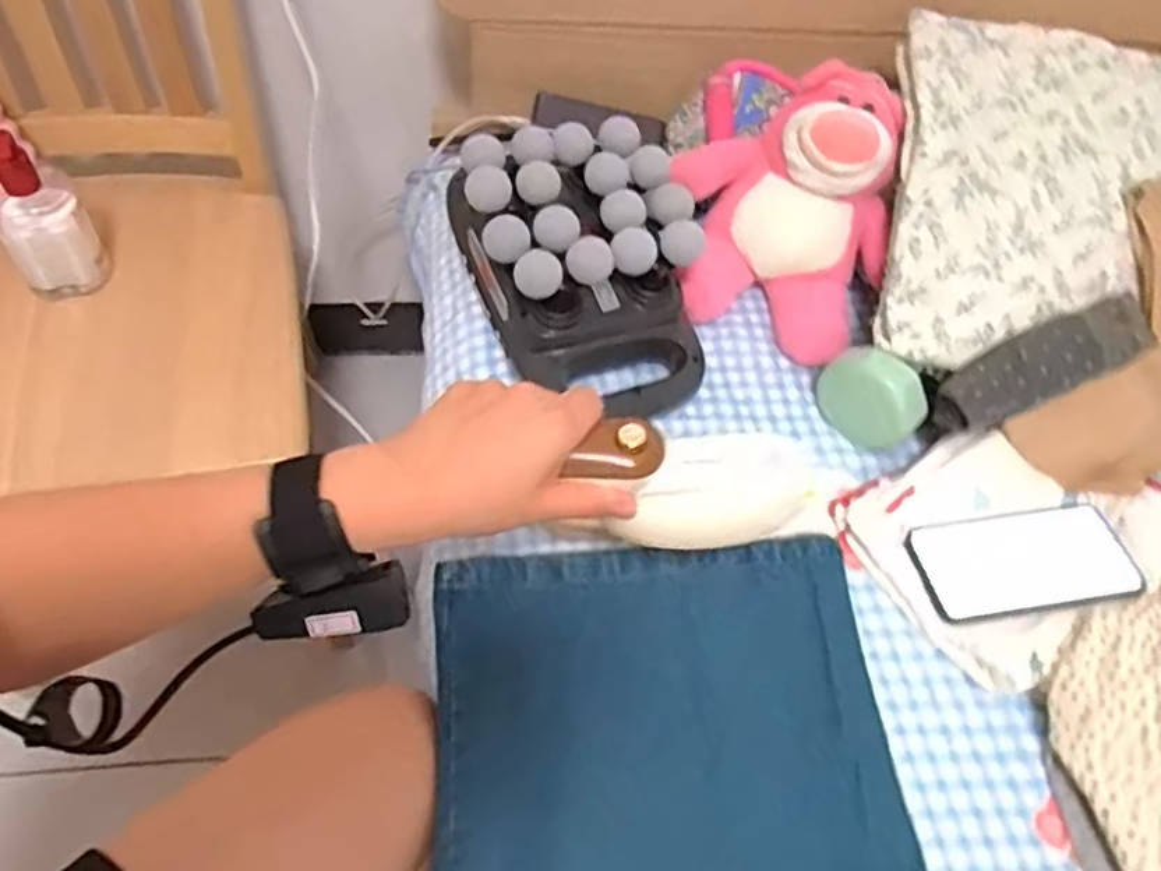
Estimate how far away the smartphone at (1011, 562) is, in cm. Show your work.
Opposite edges: (922, 582), (1130, 552)
Actual size across the view ≈ 15.7 cm
Size in pixels = sqrt((1130 - 922)^2 + (582 - 552)^2) = 210 px
Focal length ≈ 860 px
Distance = focal length * actual size / size in pixels = 860 * 15.7 / 210 = 64.3 cm
